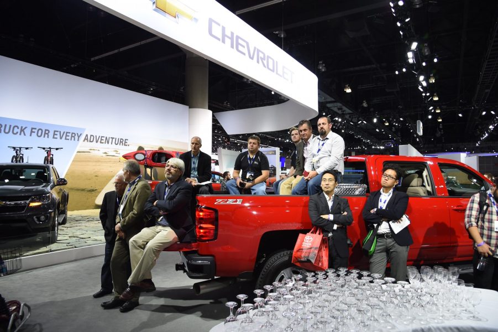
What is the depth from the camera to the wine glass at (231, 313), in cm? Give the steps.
Edge pixels: (231, 301), (230, 322)
True span parallel to the image plane: about 10.2 cm
Span in pixels = sqrt((231 - 230)^2 + (322 - 301)^2) = 21 px
Focal length: about 320 px
Distance from the camera = focal length * true span / span in pixels = 320 * 10.2 / 21 = 155.4 cm
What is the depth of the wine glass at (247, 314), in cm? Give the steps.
Edge pixels: (247, 303), (246, 324)
True span parallel to the image plane: about 9.5 cm
Span in pixels = sqrt((247 - 246)^2 + (324 - 303)^2) = 21 px
Distance from the camera = focal length * true span / span in pixels = 320 * 9.5 / 21 = 144.8 cm
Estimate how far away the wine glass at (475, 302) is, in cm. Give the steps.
Edge pixels: (473, 288), (475, 319)
True span parallel to the image plane: about 18.6 cm
Span in pixels = sqrt((475 - 473)^2 + (319 - 288)^2) = 31 px
Distance from the camera = focal length * true span / span in pixels = 320 * 18.6 / 31 = 192.0 cm
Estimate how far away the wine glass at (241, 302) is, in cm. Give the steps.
Edge pixels: (242, 293), (241, 314)
True span parallel to the image plane: about 10.5 cm
Span in pixels = sqrt((242 - 241)^2 + (314 - 293)^2) = 21 px
Distance from the camera = focal length * true span / span in pixels = 320 * 10.5 / 21 = 160.0 cm
